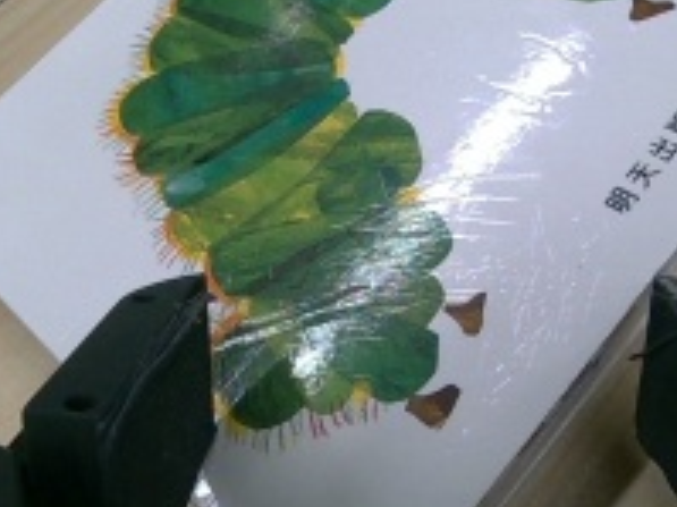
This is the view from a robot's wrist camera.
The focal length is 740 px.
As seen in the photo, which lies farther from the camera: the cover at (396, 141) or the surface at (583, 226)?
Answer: the cover at (396, 141)
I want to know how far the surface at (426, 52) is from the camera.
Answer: 13.9 centimetres
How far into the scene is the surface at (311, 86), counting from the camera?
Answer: 14.2 centimetres
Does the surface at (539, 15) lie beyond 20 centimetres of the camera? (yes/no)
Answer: no
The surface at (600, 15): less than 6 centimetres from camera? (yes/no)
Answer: no
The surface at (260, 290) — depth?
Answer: 12.4 centimetres
